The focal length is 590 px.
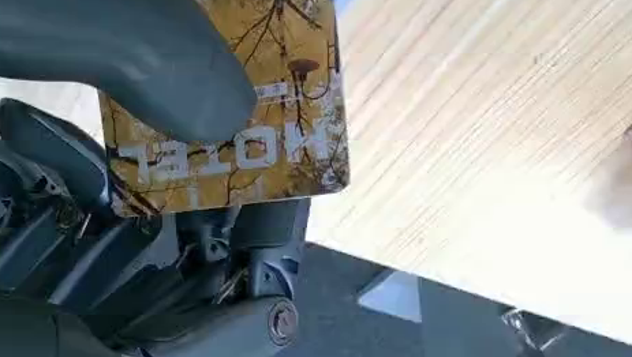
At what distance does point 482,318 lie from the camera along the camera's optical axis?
1580mm

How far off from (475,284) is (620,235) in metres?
0.081

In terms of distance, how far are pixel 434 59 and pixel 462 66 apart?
1.2 centimetres

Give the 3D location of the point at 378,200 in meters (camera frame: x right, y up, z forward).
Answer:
(0.025, -0.009, 0.251)

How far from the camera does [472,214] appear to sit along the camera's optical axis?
28.0cm

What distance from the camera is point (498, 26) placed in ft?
0.669

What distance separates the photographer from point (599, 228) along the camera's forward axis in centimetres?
32.4

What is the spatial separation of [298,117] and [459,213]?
0.174 metres

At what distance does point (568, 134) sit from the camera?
258mm

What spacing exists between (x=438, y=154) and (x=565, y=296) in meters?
0.179

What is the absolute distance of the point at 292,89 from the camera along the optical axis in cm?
11.5

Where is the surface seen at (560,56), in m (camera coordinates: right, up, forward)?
(0.086, 0.044, 0.224)

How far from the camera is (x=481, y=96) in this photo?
0.225 meters

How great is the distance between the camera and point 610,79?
0.794 ft

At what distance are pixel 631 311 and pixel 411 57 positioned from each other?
11.59 inches

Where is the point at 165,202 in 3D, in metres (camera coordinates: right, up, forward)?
(-0.032, -0.005, 0.121)

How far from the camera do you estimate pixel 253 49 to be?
0.112m
